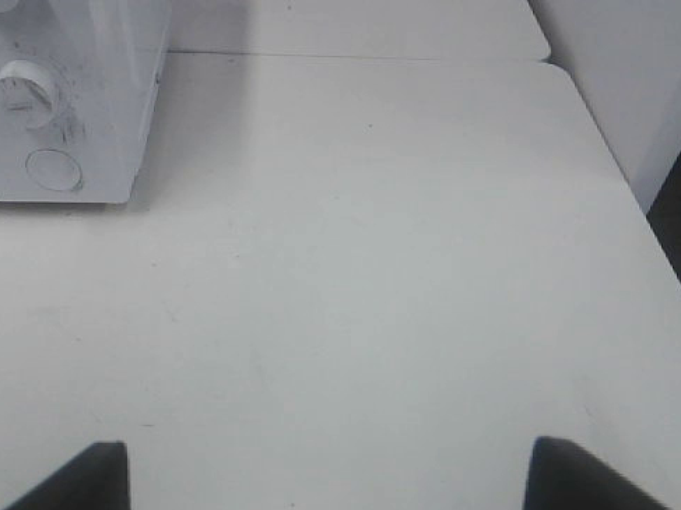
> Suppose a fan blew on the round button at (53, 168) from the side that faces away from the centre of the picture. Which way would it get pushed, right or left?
right
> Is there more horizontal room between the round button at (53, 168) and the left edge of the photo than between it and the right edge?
no
